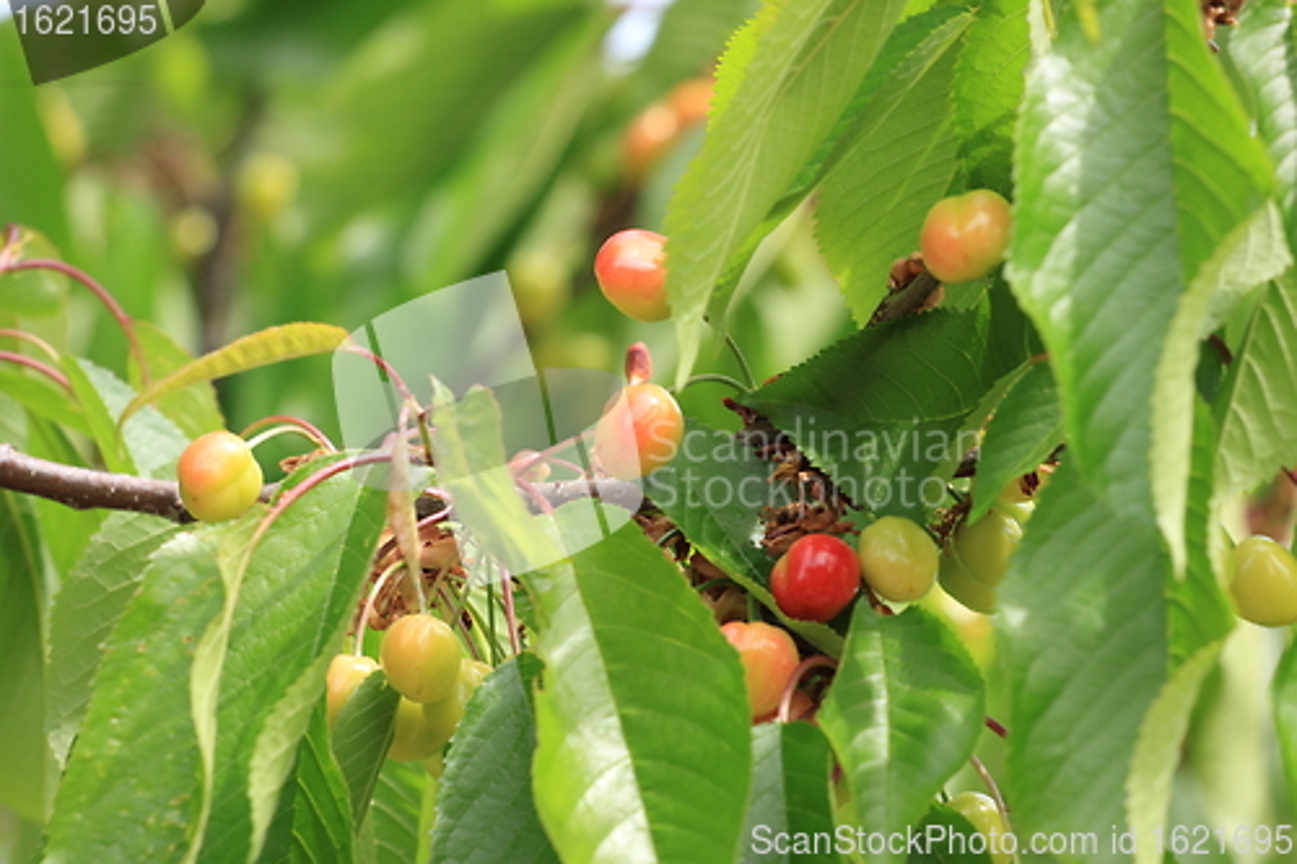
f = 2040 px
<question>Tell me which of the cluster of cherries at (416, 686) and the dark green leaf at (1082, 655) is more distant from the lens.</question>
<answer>the cluster of cherries</answer>
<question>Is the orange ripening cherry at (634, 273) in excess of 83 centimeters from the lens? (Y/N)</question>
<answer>N</answer>
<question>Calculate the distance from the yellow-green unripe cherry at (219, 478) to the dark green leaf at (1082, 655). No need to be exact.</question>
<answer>around 18 centimeters</answer>
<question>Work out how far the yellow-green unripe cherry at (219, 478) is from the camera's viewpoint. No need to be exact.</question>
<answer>around 42 centimeters</answer>
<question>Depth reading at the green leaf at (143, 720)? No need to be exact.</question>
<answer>around 39 centimeters</answer>
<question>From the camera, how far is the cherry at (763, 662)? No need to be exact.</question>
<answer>around 39 centimeters</answer>
